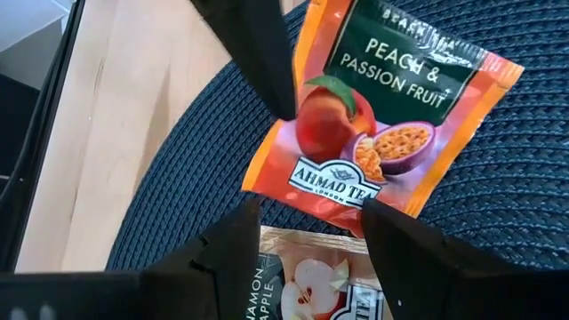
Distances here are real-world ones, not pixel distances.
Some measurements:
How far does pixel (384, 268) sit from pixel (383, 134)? 4.3 cm
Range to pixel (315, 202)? 10.4 cm
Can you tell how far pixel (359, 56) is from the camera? 9.1 cm
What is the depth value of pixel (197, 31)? 17.5 cm
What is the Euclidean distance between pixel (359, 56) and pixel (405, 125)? 2.8 cm
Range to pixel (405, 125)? 9.7 cm
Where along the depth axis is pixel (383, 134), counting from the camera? 9.8 cm
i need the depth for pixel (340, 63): 9.3 cm
